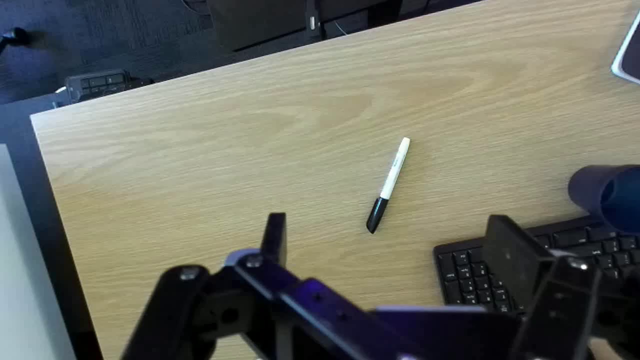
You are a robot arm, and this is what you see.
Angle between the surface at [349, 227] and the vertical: 90°
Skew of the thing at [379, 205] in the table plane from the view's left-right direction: 69°
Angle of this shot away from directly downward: 12°
